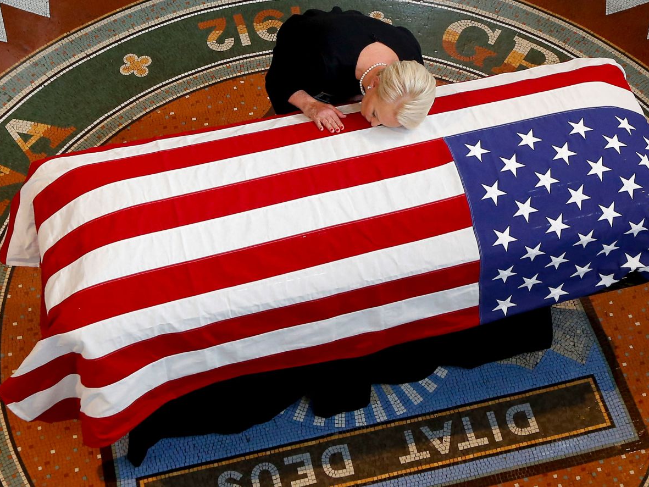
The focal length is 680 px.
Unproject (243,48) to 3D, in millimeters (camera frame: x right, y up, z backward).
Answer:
(-542, 1300, -4529)

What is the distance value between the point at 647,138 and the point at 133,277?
2.40 meters

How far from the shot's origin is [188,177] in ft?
9.46

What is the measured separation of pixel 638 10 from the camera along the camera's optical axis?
183 inches

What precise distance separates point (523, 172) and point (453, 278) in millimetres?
575

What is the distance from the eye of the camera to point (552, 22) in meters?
4.67

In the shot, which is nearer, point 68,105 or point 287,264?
point 287,264

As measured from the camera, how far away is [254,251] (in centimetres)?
274

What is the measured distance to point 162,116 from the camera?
4.33m

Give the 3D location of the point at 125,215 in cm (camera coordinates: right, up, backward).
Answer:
(-81, 11, -278)

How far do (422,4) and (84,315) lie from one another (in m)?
3.27

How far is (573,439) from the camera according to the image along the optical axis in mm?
3583

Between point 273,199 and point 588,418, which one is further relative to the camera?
point 588,418

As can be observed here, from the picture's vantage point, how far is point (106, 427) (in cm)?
273

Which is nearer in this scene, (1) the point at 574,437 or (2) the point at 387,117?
(2) the point at 387,117

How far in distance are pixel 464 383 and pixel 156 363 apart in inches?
69.3

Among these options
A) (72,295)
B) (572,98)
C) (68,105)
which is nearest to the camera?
(72,295)

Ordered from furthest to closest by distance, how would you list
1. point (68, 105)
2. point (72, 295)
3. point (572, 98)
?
point (68, 105) → point (572, 98) → point (72, 295)

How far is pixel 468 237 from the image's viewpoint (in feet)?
9.27

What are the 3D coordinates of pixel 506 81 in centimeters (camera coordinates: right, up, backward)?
(89, 79, -325)

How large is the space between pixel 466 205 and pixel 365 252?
488 mm

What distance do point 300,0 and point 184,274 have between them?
2.71m

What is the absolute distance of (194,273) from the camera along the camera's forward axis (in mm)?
2693
